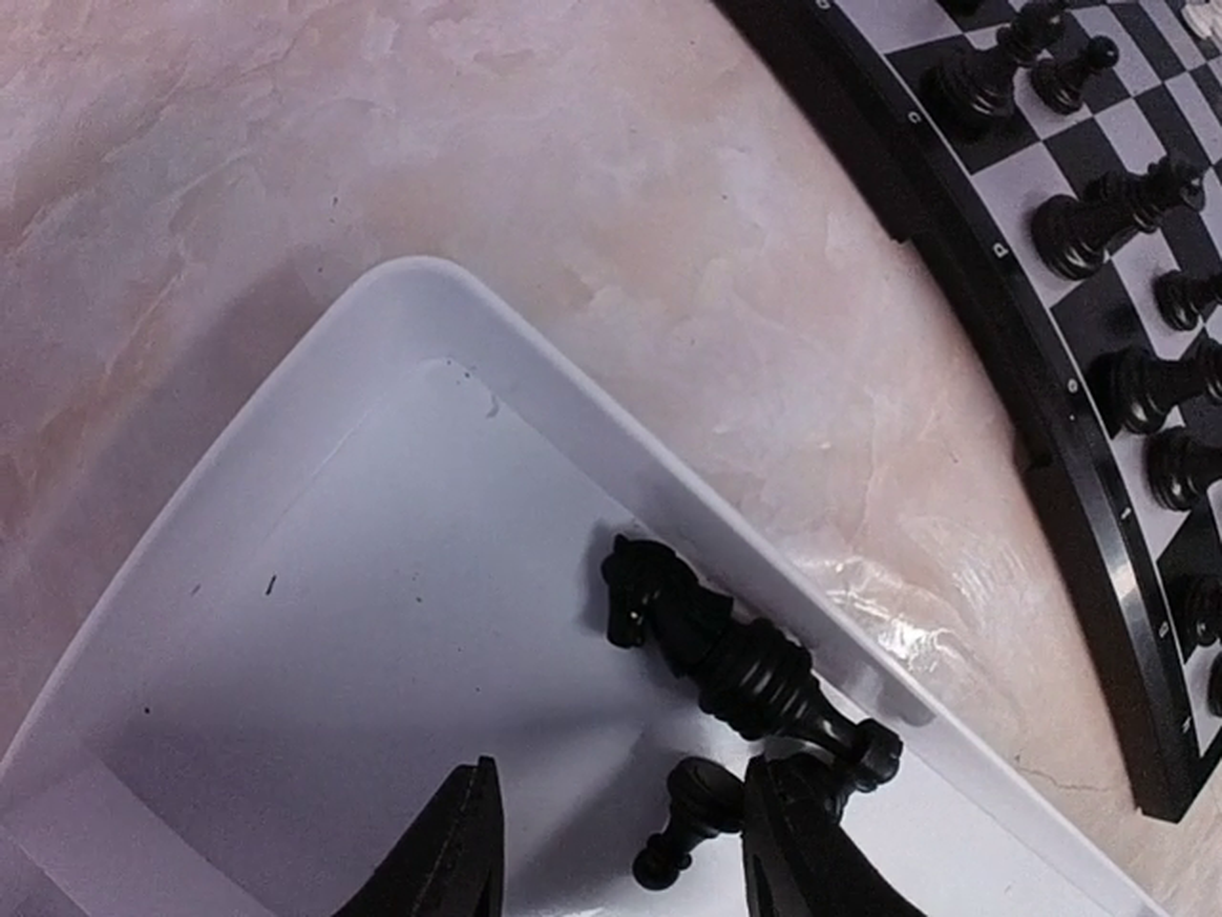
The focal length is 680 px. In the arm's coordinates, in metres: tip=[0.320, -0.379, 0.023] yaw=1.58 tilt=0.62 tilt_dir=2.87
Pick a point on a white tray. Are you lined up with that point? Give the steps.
White tray: pixel (358, 610)
Spot straight below the gripper: (609, 772)
Gap right in the image ~ -0.041 m
Gap up in the image ~ 0.028 m
Image right, in the arm's axes = (cos(yaw), sin(yaw)) = (cos(1.58), sin(1.58)) = (-0.009, 1.000)
Image up, in the arm's axes = (-sin(yaw), cos(yaw)) = (-1.000, -0.009)
Move = gap right * image right + gap up * image up = -0.041 * (-0.009, 1.000) + 0.028 * (-1.000, -0.009) = (-0.028, -0.041) m
Goal = tip + move = (0.320, -0.379) + (-0.028, -0.041) = (0.292, -0.420) m
Distance to move = sqrt((-0.028)**2 + (-0.041)**2) = 0.050 m
Lined up (within 0.02 m)? 0.050 >= 0.02, so no
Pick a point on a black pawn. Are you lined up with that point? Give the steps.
Black pawn: pixel (707, 793)
Spot straight below the gripper: (609, 772)
Gap right in the image ~ 0.014 m
Gap up in the image ~ -0.002 m
Image right, in the arm's axes = (cos(yaw), sin(yaw)) = (cos(1.58), sin(1.58)) = (-0.009, 1.000)
Image up, in the arm's axes = (-sin(yaw), cos(yaw)) = (-1.000, -0.009)
Move = gap right * image right + gap up * image up = 0.014 * (-0.009, 1.000) + (-0.002) * (-1.000, -0.009) = (0.002, 0.014) m
Goal = tip + move = (0.320, -0.379) + (0.002, 0.014) = (0.322, -0.365) m
Distance to move = sqrt(0.002**2 + 0.014**2) = 0.014 m
Lined up (within 0.02 m)? 0.014 < 0.02, so yes
